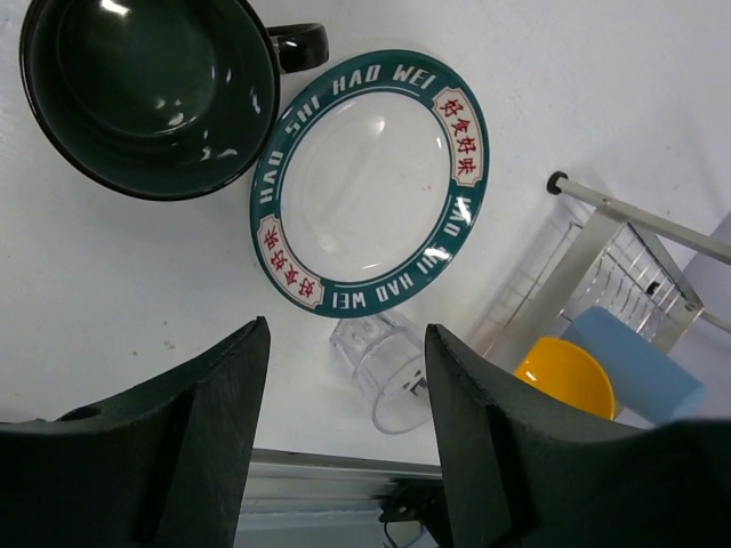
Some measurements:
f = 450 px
What is the distance that the fingertips are from the dark mug?
Options: 5 cm | 18 cm | 3 cm | 9 cm
18 cm
How much lateral travel brings the tool tip in line with the dish rack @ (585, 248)?
Options: left 21 cm | right 21 cm
right 21 cm
how far do I still have to push forward to be even with the dish rack
Options: 21 cm | 62 cm | 36 cm | 107 cm
21 cm
